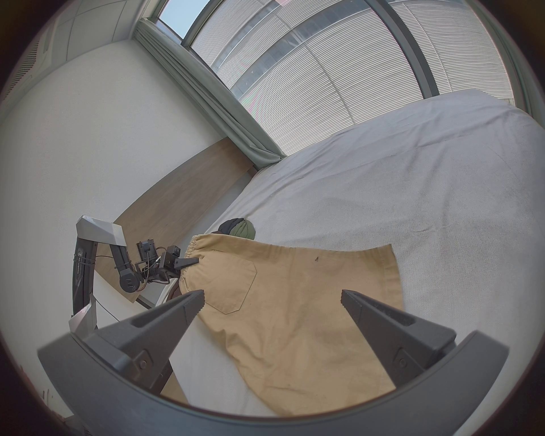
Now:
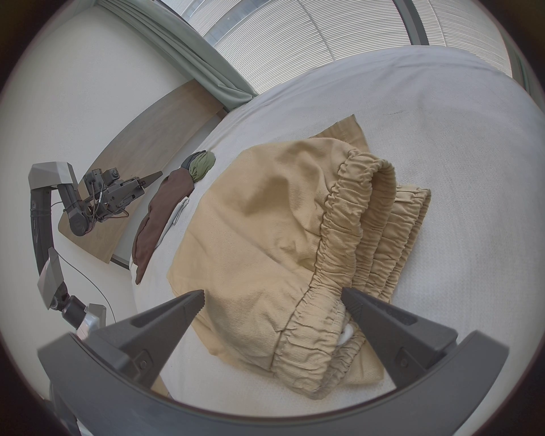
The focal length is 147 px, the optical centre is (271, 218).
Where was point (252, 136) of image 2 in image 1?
[293, 221]
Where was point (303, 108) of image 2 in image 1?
[341, 201]
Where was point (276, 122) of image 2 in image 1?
[316, 210]
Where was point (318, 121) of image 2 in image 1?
[358, 225]
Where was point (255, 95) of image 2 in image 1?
[283, 157]
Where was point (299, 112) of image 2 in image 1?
[337, 205]
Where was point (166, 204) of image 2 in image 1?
hidden
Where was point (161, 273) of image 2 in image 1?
[208, 341]
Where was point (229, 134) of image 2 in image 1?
[265, 204]
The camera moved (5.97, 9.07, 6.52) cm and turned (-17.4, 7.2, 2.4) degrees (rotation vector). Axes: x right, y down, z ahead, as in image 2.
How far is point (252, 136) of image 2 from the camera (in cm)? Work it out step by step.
In image 1: (293, 221)
Lens distortion: too large to triangulate
Depth ≈ 35.6 cm
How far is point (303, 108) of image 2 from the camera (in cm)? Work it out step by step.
In image 1: (341, 201)
Lens distortion: too large to triangulate
Depth ≈ 28.6 cm
